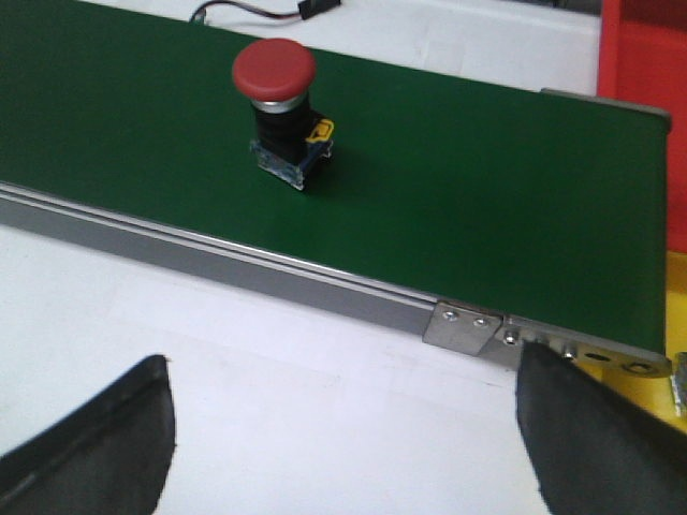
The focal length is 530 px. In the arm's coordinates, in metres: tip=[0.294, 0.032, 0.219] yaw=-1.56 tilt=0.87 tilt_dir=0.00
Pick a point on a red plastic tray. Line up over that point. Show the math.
Red plastic tray: pixel (642, 59)
Going straight down, the gripper lands at: (352, 484)
Gap right in the image ≈ 0.241 m
Gap up in the image ≈ 0.308 m
Image right, in the arm's axes = (cos(yaw), sin(yaw)) = (cos(-1.56), sin(-1.56)) = (0.011, -1.000)
Image up, in the arm's axes = (-sin(yaw), cos(yaw)) = (1.000, 0.011)
Move = gap right × image right + gap up × image up = 0.241 × (0.011, -1.000) + 0.308 × (1.000, 0.011) = (0.311, -0.238) m
Goal = tip + move = (0.294, 0.032) + (0.311, -0.238) = (0.605, -0.206) m
Length of the move = √(0.311² + (-0.238)²) = 0.392 m
Lined up to begin with (within 0.02 m)? 0.392 ≥ 0.02, so no
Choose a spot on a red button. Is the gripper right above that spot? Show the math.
Red button: pixel (273, 70)
Going straight down, the gripper lands at: (352, 484)
Gap right in the image ≈ -0.030 m
Gap up in the image ≈ 0.150 m
Image right, in the arm's axes = (cos(yaw), sin(yaw)) = (cos(-1.56), sin(-1.56)) = (0.011, -1.000)
Image up, in the arm's axes = (-sin(yaw), cos(yaw)) = (1.000, 0.011)
Move = gap right × image right + gap up × image up = -0.030 × (0.011, -1.000) + 0.150 × (1.000, 0.011) = (0.150, 0.032) m
Goal = tip + move = (0.294, 0.032) + (0.150, 0.032) = (0.444, 0.064) m
Length of the move = √(0.150² + 0.032²) = 0.153 m
Lined up (within 0.02 m)? 0.153 ≥ 0.02, so no
